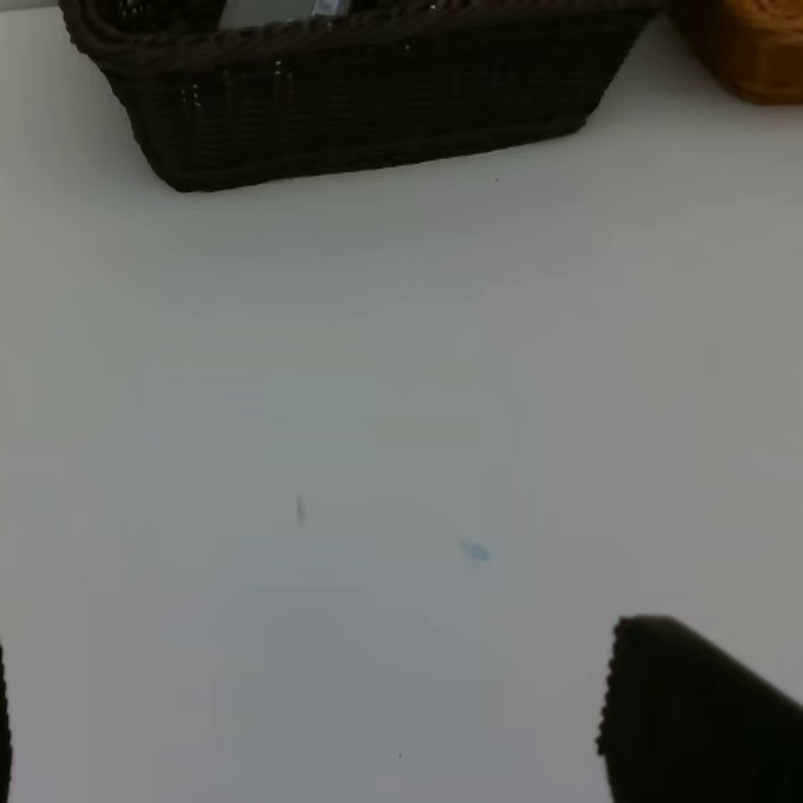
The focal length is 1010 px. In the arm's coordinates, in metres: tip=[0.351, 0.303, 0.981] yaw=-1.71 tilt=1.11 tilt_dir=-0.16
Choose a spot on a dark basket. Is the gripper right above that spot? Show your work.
Dark basket: pixel (395, 82)
Where the gripper would land: below the picture
Error right in the picture ≈ 0.067 m
Error up in the picture ≈ 0.396 m
Picture right, in the arm's axes = (cos(yaw), sin(yaw)) = (cos(-1.71), sin(-1.71)) = (-0.139, -0.990)
Picture up, in the arm's axes = (-sin(yaw), cos(yaw)) = (0.990, -0.139)
Move = error right · picture right + error up · picture up = 0.067 · (-0.139, -0.990) + 0.396 · (0.990, -0.139) = (0.383, -0.121) m
Goal = tip + move = (0.351, 0.303) + (0.383, -0.121) = (0.734, 0.182) m
Distance to move = √(0.383² + (-0.121)²) = 0.402 m
Lined up (within 0.02 m)? 0.402 ≥ 0.02, so no
